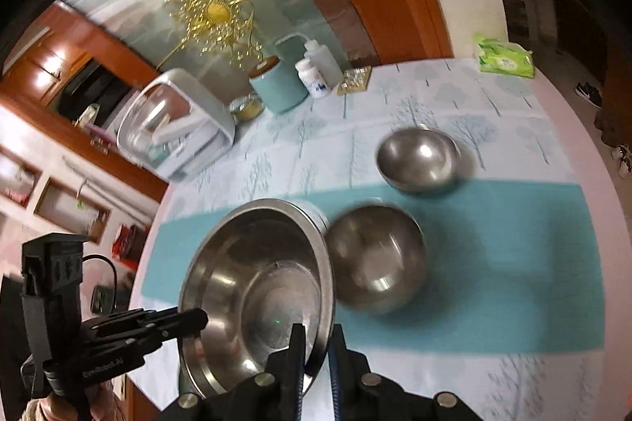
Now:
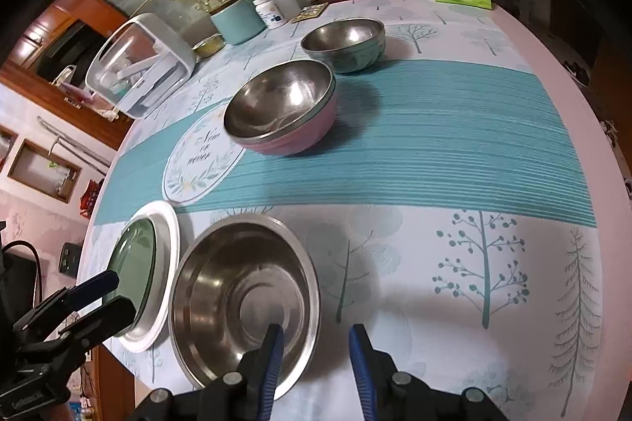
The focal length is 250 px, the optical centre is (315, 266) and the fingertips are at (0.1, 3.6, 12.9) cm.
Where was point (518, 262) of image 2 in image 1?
[538, 389]
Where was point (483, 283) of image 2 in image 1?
[513, 407]
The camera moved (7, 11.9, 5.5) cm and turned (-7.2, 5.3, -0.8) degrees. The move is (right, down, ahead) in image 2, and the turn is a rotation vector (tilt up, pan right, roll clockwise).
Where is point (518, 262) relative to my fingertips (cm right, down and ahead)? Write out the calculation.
Same point in image 1: (538, 389)
Lens distortion: too large to triangulate
Estimated depth ~ 14.6 cm
Right of the camera ~ 15.8 cm
Down from the camera ~ -0.3 cm
Offset = (right, down, depth) - fingertips = (15.8, -0.3, 14.6) - (0.1, 3.6, 12.9) = (15.7, -3.9, 1.7) cm
Is that point where the fingertips would close? no
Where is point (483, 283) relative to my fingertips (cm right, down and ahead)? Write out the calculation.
Same point in image 1: (513, 407)
Lens distortion: too large to triangulate
Estimated depth ~ 15.6 cm
Right of the camera ~ 12.5 cm
Down from the camera ~ 1.3 cm
Offset = (right, down, depth) - fingertips = (12.5, 1.3, 15.6) - (0.1, 3.6, 12.9) = (12.4, -2.3, 2.7) cm
Is that point where the fingertips would close? no
